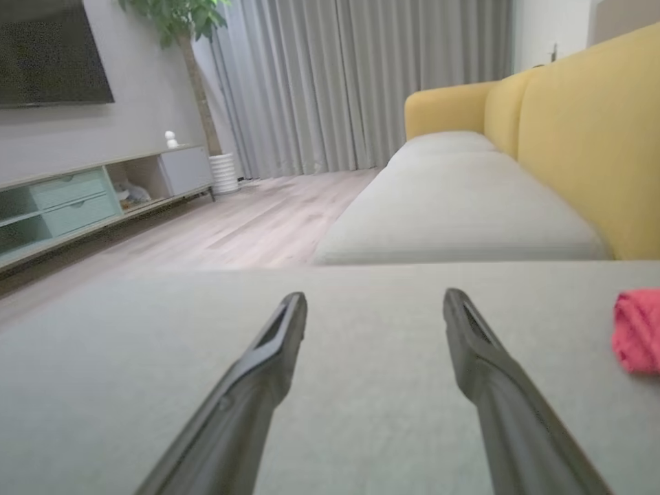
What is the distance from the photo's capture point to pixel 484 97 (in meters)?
2.378

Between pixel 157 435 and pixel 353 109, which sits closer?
pixel 157 435

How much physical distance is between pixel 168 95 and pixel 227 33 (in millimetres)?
1045

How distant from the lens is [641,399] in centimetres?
18.5

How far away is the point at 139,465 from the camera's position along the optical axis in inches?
8.90

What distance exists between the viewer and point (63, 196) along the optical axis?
198.7 centimetres

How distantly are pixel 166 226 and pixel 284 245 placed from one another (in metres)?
1.231

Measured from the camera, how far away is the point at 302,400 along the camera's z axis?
0.245 m

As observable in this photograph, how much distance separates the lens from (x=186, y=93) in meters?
3.346

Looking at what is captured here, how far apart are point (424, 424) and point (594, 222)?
63.8 cm

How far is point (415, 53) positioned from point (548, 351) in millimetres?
3571

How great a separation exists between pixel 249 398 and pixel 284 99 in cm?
399.9

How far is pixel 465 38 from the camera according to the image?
3.044 m

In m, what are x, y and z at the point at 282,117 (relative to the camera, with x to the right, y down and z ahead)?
(-0.494, -1.382, 3.805)

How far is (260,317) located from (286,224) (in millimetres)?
1789

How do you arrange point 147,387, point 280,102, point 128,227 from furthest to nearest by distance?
point 280,102 > point 128,227 > point 147,387

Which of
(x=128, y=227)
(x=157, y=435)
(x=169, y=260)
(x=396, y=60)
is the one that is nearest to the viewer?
(x=157, y=435)

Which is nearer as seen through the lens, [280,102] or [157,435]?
[157,435]

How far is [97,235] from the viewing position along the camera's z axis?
2.549 meters

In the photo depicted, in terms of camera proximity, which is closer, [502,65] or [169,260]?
[169,260]

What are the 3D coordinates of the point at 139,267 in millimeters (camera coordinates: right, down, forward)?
(-965, 104, 1841)

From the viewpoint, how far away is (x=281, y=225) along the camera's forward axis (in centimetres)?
215.2

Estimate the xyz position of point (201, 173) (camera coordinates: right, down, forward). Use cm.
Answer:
(-105.7, -60.7, 300.5)
